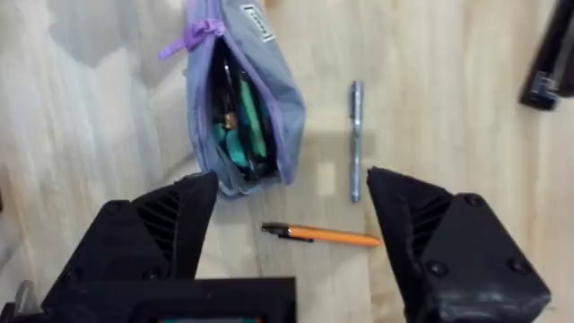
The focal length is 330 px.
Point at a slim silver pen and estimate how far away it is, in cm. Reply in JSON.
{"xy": [357, 139], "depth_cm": 38.3}
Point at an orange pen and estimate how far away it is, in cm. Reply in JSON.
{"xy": [324, 235], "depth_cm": 39.1}
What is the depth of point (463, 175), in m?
0.403
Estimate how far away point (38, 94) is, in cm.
35.7
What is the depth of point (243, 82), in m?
0.337
